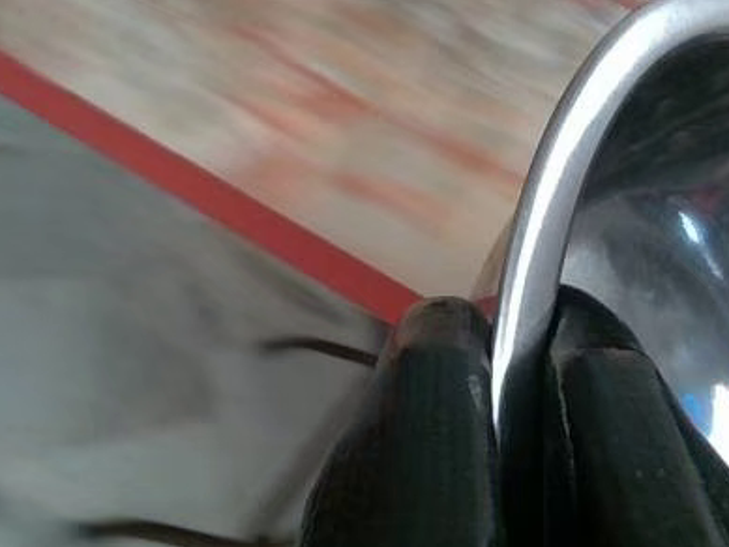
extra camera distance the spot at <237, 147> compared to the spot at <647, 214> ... 153 millimeters
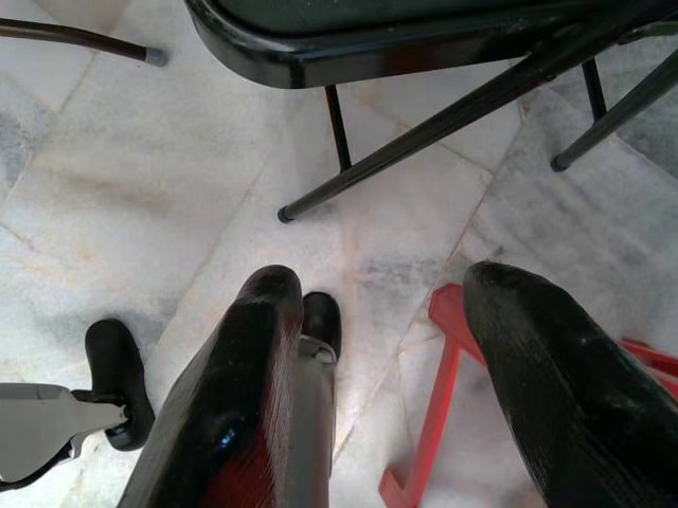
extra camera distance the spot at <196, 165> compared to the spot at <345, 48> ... 427 millimeters
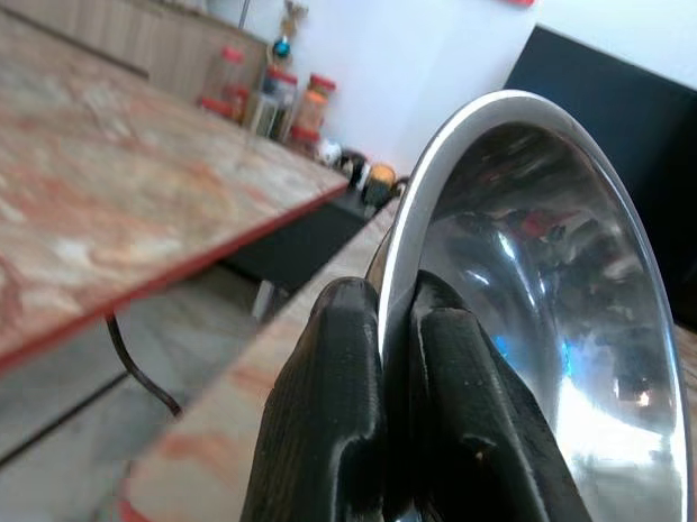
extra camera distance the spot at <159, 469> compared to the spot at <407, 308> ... 146 millimeters
